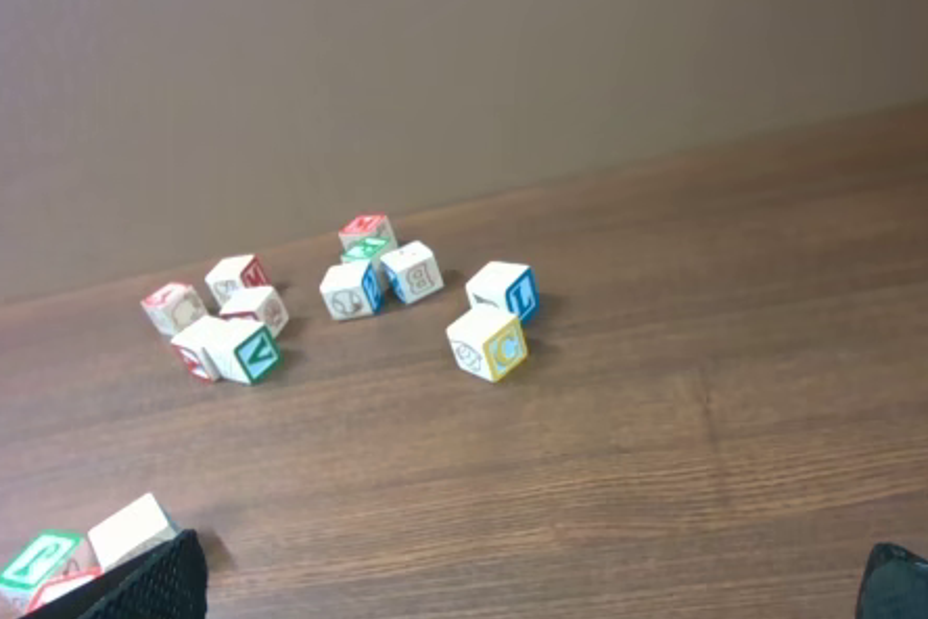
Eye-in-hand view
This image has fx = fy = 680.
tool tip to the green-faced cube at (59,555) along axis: 6.2 inches
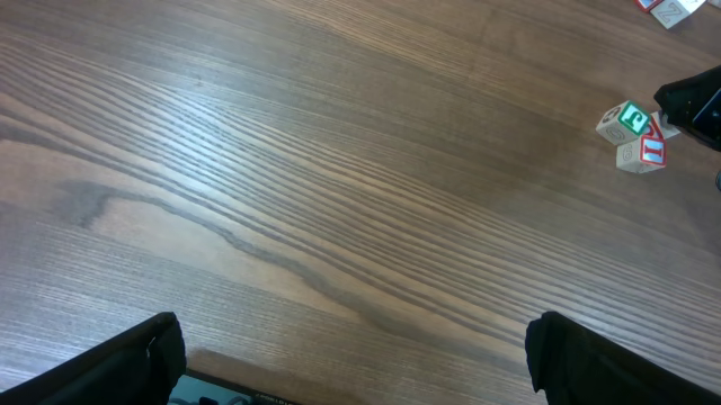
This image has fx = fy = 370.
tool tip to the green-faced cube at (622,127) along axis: 11.7 inches
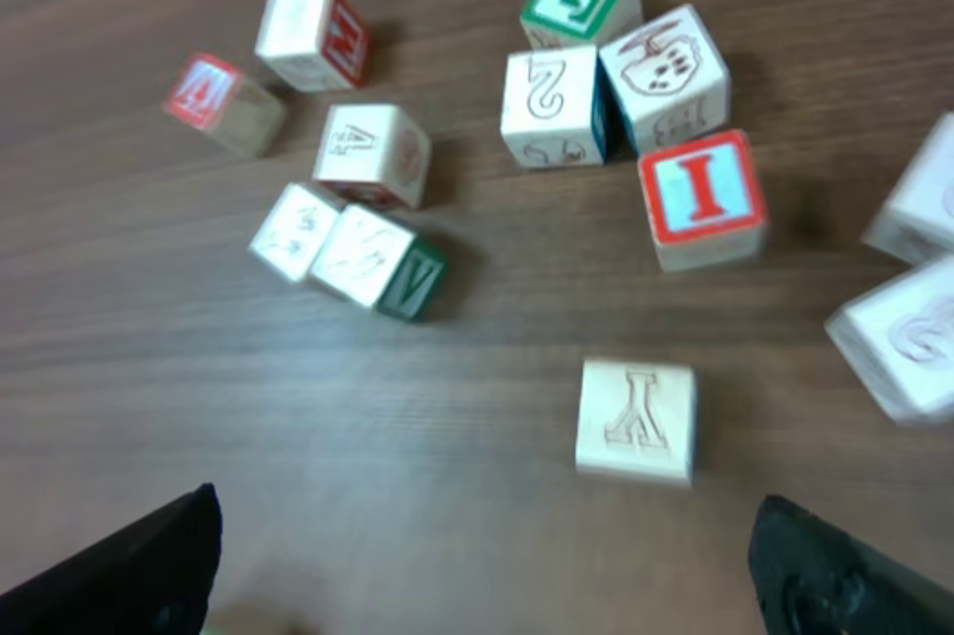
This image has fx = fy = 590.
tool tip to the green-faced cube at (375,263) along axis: 4.6 inches
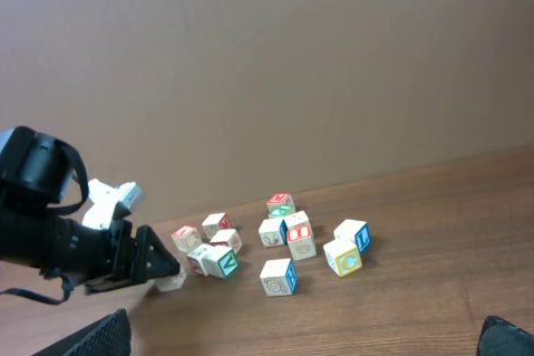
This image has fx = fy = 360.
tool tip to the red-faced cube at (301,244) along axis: 12.4 inches
